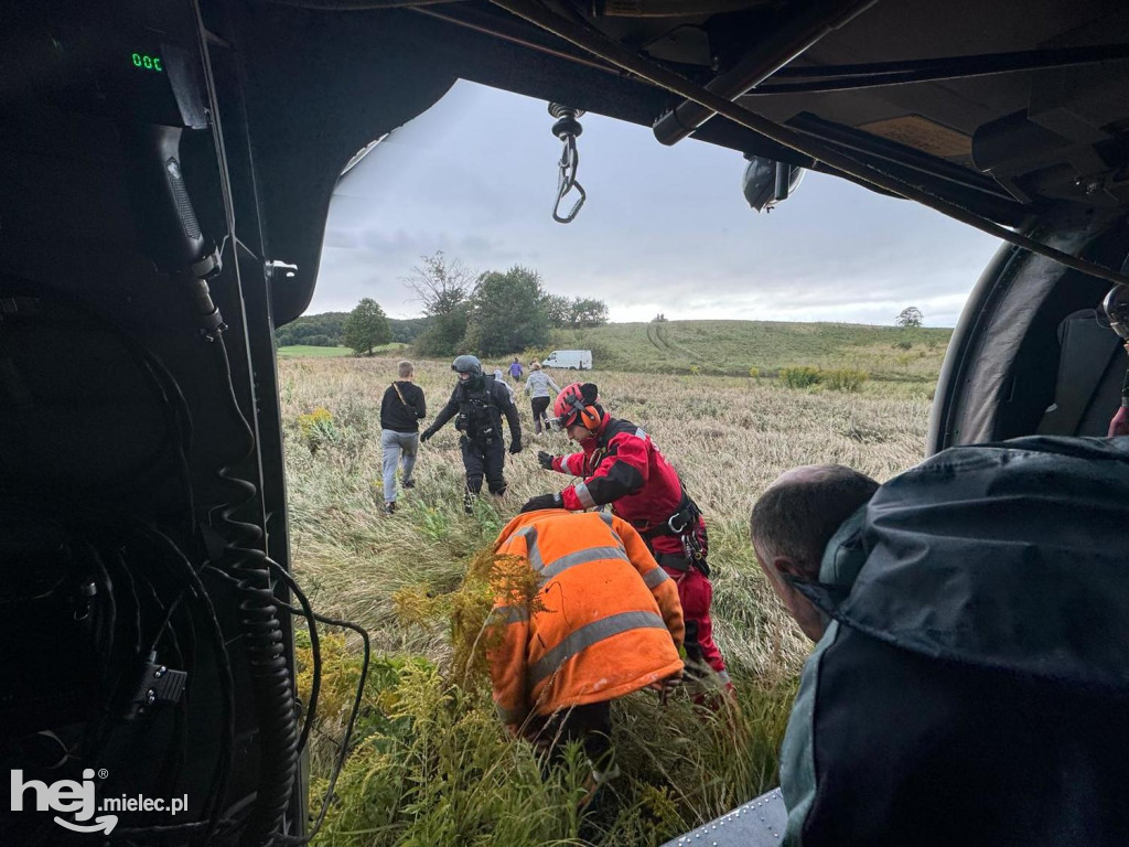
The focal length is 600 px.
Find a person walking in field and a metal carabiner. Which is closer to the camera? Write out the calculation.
Person walking in field: pixel (640, 505), depth ≈ 255.4 cm
Metal carabiner: pixel (567, 160), depth ≈ 112.2 cm
Depths: 112.2 < 255.4
Closer to the camera: metal carabiner
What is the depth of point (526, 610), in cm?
149.9
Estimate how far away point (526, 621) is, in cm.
151.0
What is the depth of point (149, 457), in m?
0.86
